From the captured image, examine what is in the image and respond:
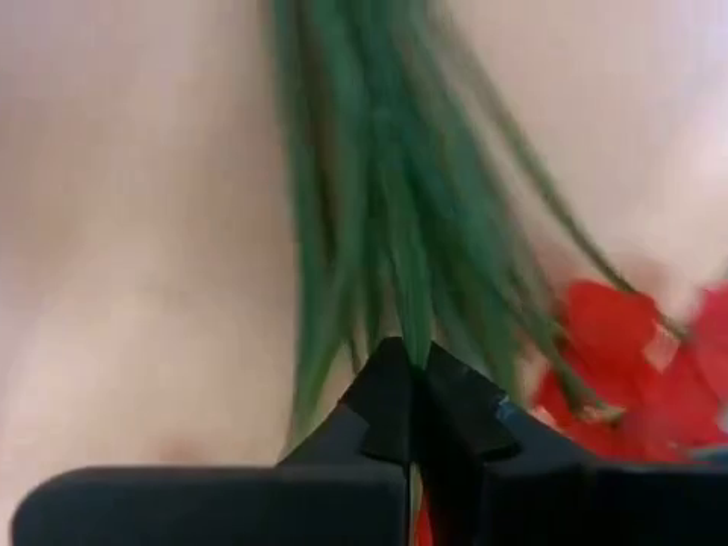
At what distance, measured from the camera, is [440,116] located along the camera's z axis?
0.097 meters

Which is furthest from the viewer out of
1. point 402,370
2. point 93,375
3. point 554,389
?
point 554,389

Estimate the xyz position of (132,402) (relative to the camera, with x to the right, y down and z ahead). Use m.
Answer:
(-0.053, 0.030, 0.111)

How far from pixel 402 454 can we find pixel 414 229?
0.056 meters

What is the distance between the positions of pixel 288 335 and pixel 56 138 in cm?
5.8

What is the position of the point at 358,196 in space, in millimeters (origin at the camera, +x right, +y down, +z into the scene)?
(-1, -15, 98)

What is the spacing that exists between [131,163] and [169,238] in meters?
0.016

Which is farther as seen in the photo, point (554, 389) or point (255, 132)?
point (554, 389)

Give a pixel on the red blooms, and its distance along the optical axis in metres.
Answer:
(627, 364), 0.134 metres

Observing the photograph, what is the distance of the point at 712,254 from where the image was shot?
0.134 m

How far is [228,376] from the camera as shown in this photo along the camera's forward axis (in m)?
0.114

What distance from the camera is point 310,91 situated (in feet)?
0.289

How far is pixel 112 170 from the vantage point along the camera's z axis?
0.288ft

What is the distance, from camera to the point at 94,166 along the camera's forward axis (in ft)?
0.285

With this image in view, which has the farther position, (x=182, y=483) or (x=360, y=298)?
(x=360, y=298)

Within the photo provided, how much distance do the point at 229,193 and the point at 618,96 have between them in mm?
84

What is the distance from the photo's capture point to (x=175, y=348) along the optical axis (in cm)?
10.8

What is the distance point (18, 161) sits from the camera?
0.274 ft
